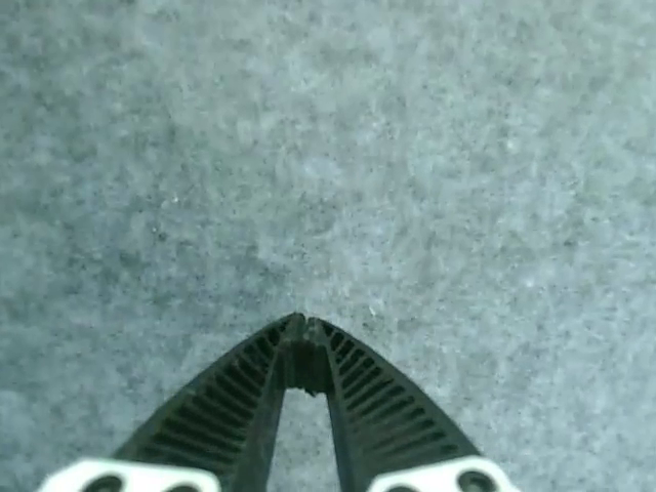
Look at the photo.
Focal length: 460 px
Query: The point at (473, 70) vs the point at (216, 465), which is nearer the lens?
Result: point at (216, 465)
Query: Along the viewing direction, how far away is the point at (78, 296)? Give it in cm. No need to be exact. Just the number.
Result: 13
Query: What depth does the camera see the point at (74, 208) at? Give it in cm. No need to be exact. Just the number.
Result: 13
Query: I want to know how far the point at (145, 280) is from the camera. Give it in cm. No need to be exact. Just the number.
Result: 13
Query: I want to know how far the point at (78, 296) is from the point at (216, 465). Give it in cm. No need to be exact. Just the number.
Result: 7
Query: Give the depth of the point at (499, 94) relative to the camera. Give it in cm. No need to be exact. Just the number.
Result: 15
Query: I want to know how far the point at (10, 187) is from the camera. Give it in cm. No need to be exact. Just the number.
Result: 13
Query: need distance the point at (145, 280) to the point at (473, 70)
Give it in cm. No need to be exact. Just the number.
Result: 12
